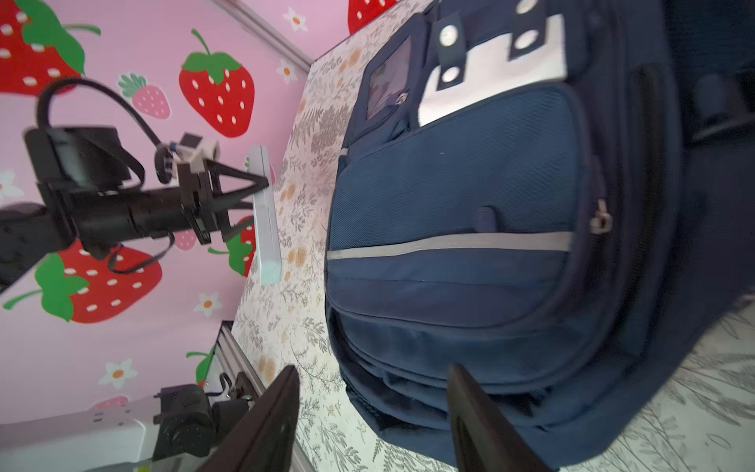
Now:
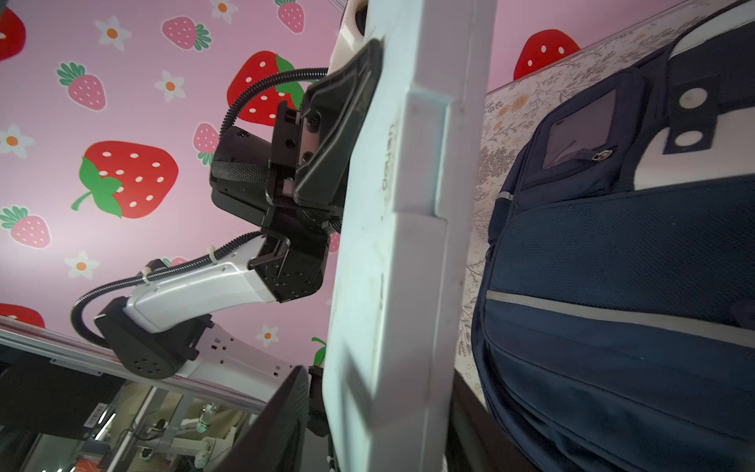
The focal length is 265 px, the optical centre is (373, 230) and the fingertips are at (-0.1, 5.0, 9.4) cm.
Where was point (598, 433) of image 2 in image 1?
[404, 358]
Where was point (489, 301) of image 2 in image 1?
[330, 262]
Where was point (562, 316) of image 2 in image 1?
[378, 259]
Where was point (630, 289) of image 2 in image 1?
[418, 220]
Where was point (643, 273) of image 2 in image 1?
[424, 203]
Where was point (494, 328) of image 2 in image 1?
[334, 287]
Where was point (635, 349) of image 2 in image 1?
[420, 274]
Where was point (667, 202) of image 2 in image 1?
[437, 134]
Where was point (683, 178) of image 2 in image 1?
[447, 110]
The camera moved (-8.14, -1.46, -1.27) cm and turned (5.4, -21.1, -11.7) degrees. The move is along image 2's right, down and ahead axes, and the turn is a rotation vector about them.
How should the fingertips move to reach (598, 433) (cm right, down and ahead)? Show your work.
In image 1: (404, 358)
Lens distortion: small
Corrected for the turn = (404, 358) rotated by (-5.4, 21.1, 11.7) degrees = (481, 421)
Disparity in x = 481 - 598 = -117 px
Pixels from centre = 481 - 373 = 108 px
Depth = (focal length · move right - pixels from centre · move ahead) / disparity = (265 · (-8.14) - 108 · (-1.27)) / (-117) = (-2157.1 - (-137.16)) / (-117) = -2019.94 / (-117) = 17.3 cm
Right of the camera ≈ 14.8 cm
Down from the camera ≈ 12.5 cm
From the fingertips = (right, down, depth) - fingertips = (14.8, 12.5, 17.3) - (-0.1, 5.0, 9.4) = (14.9, 7.5, 7.9) cm
Would the fingertips close on that exact spot? no
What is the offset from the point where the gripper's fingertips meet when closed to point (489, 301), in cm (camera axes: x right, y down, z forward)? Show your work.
In image 1: (330, 262)
Lens distortion: small
Corrected for the turn = (330, 262) rotated by (-5.4, 21.1, 11.7) degrees = (420, 289)
Disparity in x = 420 - 489 = -69 px
Pixels from centre = 420 - 373 = 47 px
Depth = (focal length · move right - pixels from centre · move ahead) / disparity = (265 · (-8.14) - 47 · (-1.27)) / (-69) = (-2157.1 - (-59.69)) / (-69) = -2097.41 / (-69) = 30.4 cm
Right of the camera ≈ 13.4 cm
Down from the camera ≈ 7.7 cm
From the fingertips = (right, down, depth) - fingertips = (13.4, 7.7, 30.4) - (-0.1, 5.0, 9.4) = (13.5, 2.7, 21.0) cm
Would the fingertips close on that exact spot? no
